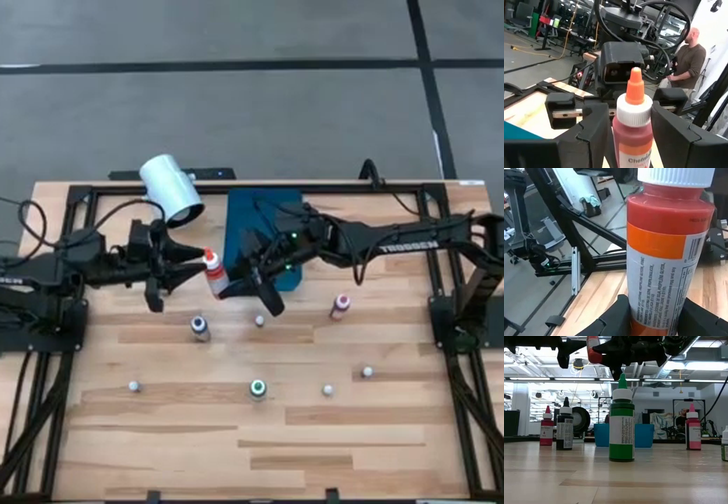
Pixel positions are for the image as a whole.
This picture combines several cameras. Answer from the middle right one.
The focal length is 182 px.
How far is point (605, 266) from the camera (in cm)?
60.6
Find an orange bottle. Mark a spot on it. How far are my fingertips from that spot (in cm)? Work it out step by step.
Where the fingertips would meet: at (652, 301), depth ≈ 10.9 cm
Orange bottle: at (665, 269), depth ≈ 7.0 cm
Ahead = object depth - fingertip depth = 7.0 - 10.9 = -3.9 cm
Right of the fingertips ≈ 0.1 cm
Down from the fingertips ≈ -1.9 cm
Total distance = √(ahead² + right² + down²) = √((-3.9)² + 0.1² + (-1.9)²) = 4.3 cm
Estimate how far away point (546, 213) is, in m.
2.103
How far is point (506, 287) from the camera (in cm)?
275.8
